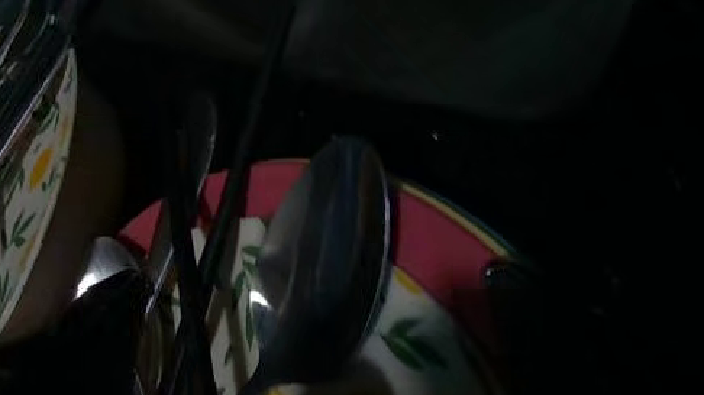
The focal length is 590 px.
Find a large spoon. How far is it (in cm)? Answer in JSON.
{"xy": [320, 262], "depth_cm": 13.7}
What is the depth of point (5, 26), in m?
0.256
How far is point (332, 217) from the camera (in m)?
0.137
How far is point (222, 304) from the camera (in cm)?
17.0
